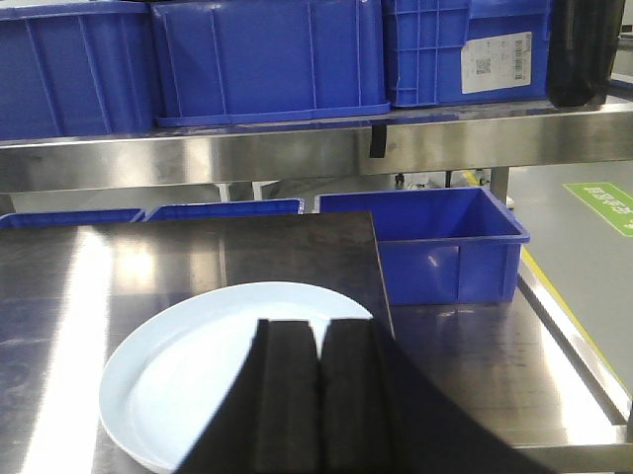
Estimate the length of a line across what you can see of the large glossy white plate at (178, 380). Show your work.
Actual size ≈ 18.0 cm
Edge pixels: (109, 435), (303, 284)
Size in pixels = √((303 − 109)² + (435 − 284)²) = 246 px
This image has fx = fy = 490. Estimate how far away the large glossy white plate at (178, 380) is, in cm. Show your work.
Depth = focal length × actual size / size in pixels = 490 × 18.0 / 246 = 35.9 cm
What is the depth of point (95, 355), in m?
0.369
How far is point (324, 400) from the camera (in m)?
0.087
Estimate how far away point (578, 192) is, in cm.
234.8
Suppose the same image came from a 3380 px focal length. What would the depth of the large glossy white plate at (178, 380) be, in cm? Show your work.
Depth = focal length × actual size / size in pixels = 3380 × 18.0 / 246 = 247.3 cm
